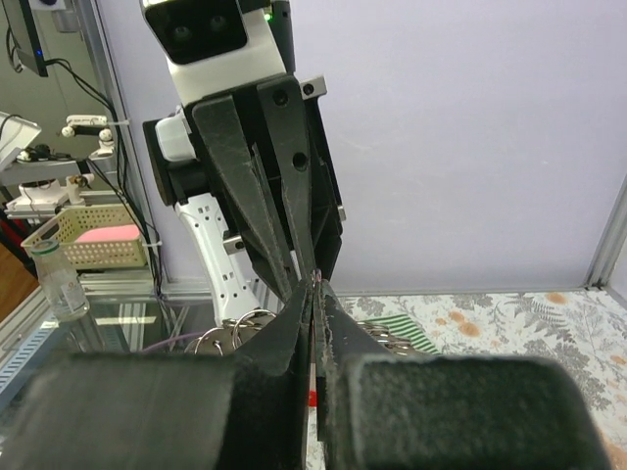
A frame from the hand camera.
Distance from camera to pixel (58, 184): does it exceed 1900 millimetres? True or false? false
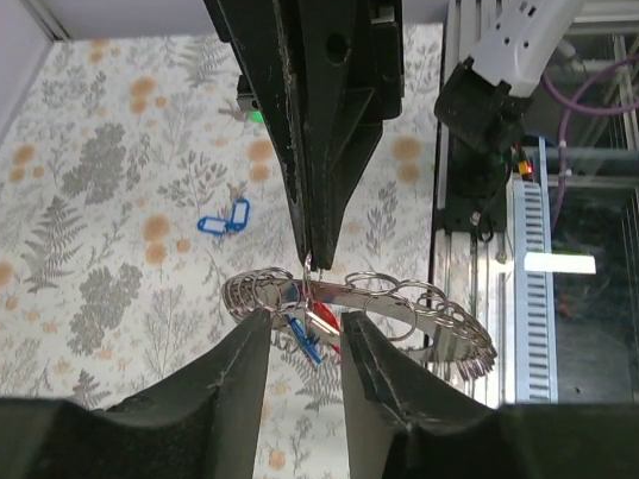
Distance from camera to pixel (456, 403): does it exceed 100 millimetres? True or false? false
